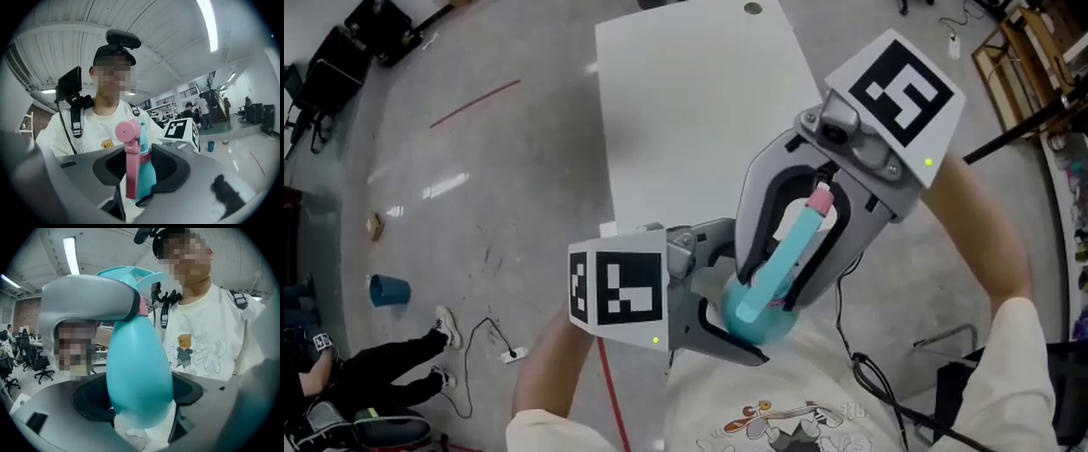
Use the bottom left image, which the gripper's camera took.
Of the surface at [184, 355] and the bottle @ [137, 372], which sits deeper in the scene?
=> The surface at [184, 355].
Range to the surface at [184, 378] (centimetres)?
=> 6.4cm.
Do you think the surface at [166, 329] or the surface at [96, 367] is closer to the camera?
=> The surface at [166, 329].
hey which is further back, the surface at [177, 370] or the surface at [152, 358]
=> The surface at [177, 370].
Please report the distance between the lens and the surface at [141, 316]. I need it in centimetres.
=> 8.1cm.
